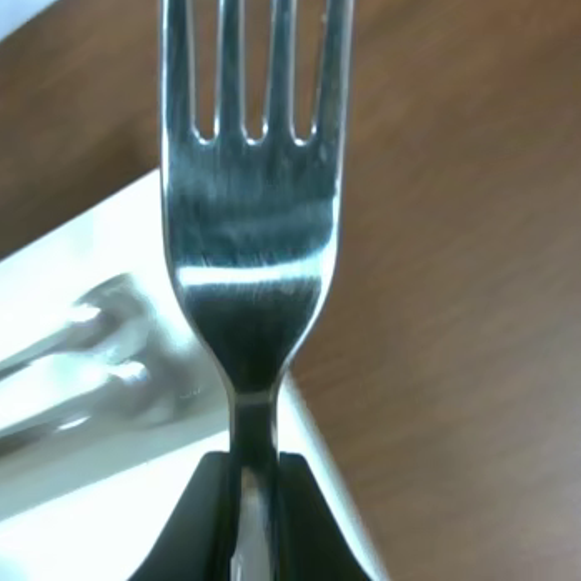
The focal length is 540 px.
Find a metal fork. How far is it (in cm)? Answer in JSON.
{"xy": [250, 188], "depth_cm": 8.4}
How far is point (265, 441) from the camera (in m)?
0.088
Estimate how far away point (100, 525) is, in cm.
31.5
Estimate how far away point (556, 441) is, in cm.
25.0
